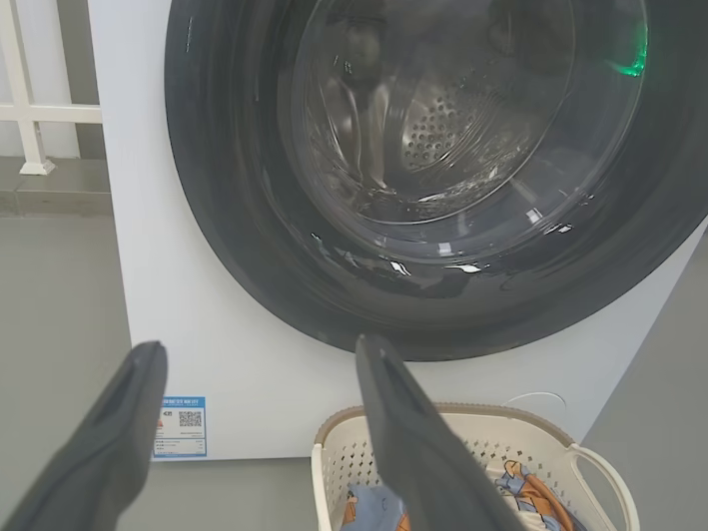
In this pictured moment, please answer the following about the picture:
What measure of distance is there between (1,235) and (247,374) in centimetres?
90.1

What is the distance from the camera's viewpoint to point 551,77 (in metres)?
0.47

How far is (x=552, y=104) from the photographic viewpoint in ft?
1.60

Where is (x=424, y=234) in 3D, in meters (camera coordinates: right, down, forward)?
(0.073, -0.031, 0.533)

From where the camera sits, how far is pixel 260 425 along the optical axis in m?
0.57

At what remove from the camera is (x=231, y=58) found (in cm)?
35.6

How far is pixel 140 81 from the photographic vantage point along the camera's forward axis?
364mm

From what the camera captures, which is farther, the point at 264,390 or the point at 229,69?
the point at 264,390

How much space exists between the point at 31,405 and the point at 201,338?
36.0cm

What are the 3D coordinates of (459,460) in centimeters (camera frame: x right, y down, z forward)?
(1.6, 2.9, 7.4)

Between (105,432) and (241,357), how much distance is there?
0.45m

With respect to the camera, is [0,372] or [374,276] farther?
[0,372]

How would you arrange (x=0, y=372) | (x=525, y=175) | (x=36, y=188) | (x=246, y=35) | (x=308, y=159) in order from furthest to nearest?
(x=36, y=188)
(x=0, y=372)
(x=525, y=175)
(x=308, y=159)
(x=246, y=35)

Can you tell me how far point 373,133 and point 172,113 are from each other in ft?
0.63

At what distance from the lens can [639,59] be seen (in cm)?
44.6

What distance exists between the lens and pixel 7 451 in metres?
0.56

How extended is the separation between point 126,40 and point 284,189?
0.546 ft

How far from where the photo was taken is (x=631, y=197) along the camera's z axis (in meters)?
0.49

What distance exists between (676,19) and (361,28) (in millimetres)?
242

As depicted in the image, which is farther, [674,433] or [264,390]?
[674,433]

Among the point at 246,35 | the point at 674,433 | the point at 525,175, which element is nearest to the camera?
the point at 246,35

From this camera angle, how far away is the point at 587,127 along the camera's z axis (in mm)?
496

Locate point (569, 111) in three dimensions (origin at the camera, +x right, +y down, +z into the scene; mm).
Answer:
(196, -140, 491)
